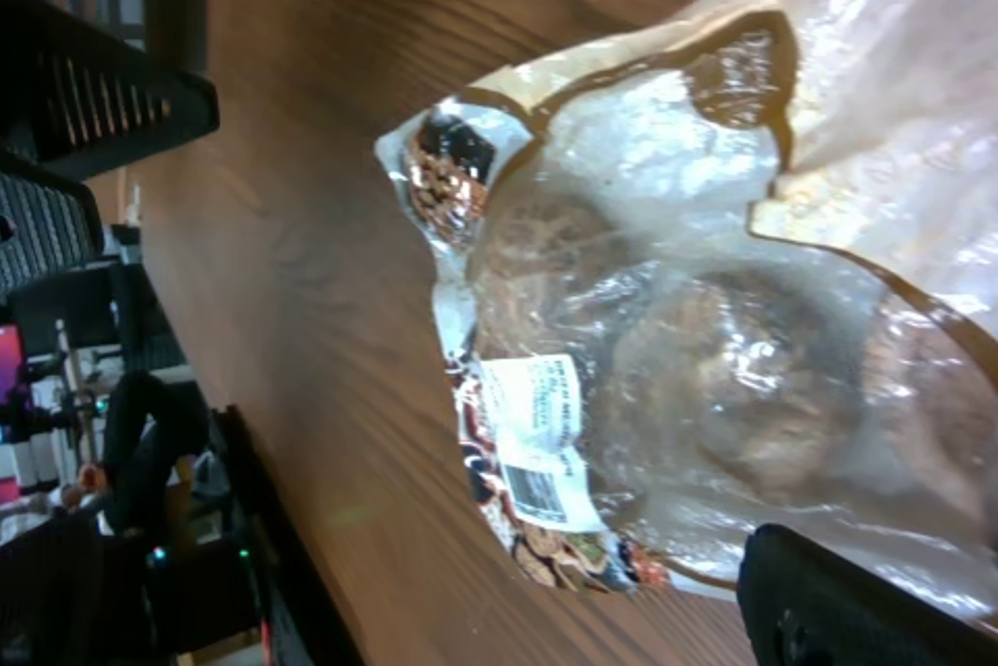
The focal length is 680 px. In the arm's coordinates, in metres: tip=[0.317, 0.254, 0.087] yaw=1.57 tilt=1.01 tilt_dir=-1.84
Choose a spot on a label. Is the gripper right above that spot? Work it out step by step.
Label: pixel (532, 384)
Where the gripper would land: (790, 424)
Error right in the image ≈ -0.056 m
Error up in the image ≈ -0.002 m
Image right, in the arm's axes = (cos(yaw), sin(yaw)) = (cos(1.57), sin(1.57)) = (0.001, 1.000)
Image up, in the arm's axes = (-sin(yaw), cos(yaw)) = (-1.000, 0.001)
Move = error right · image right + error up · image up = -0.056 · (0.001, 1.000) + (-0.002) · (-1.000, 0.001) = (0.002, -0.056) m
Target = tip + move = (0.317, 0.254) + (0.002, -0.056) = (0.319, 0.198) m
Length of the move = √(0.002² + (-0.056)²) = 0.056 m
Lined up (within 0.02 m)? 0.056 ≥ 0.02, so no
